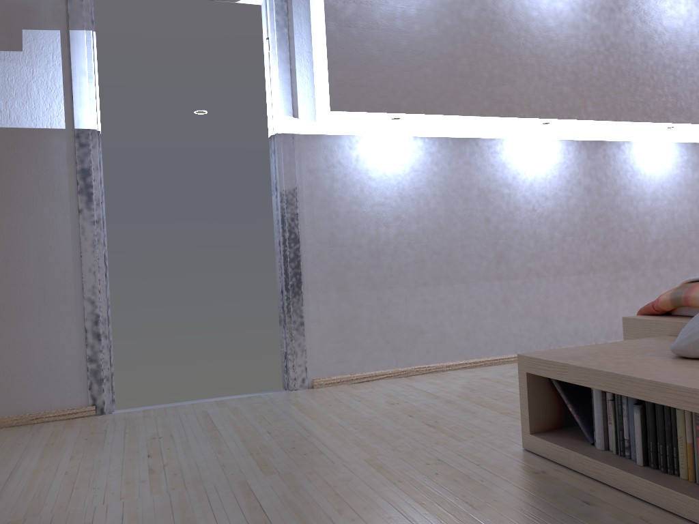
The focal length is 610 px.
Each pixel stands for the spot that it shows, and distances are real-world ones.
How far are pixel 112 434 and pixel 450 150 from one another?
224cm

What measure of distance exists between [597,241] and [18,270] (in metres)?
3.19

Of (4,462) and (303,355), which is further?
(303,355)

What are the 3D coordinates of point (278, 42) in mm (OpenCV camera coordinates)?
(-363, -1117, 3081)

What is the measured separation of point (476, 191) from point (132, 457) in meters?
2.29

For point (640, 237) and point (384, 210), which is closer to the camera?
point (384, 210)

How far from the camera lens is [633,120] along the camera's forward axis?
141 inches

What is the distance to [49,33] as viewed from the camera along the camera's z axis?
2.73 m

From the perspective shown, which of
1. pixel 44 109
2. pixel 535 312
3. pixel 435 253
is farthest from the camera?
pixel 535 312

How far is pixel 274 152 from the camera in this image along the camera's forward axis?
10.2 ft

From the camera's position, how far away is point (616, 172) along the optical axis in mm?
3818

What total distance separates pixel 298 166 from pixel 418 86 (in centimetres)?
74

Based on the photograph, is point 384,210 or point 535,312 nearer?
point 384,210

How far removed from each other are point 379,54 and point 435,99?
1.21 feet

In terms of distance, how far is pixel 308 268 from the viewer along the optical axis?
123 inches

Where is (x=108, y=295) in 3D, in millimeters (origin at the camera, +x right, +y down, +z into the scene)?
(-1121, 154, 2812)

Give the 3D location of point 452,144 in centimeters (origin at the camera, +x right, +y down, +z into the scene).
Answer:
(58, -66, 342)

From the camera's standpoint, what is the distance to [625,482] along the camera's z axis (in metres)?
1.54

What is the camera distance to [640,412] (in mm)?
1567

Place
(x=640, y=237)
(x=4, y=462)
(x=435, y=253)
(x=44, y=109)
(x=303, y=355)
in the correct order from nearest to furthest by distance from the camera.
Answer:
(x=4, y=462), (x=44, y=109), (x=303, y=355), (x=435, y=253), (x=640, y=237)

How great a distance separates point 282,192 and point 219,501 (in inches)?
68.7

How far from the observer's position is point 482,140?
3.49 m

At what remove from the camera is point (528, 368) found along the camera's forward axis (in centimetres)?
189
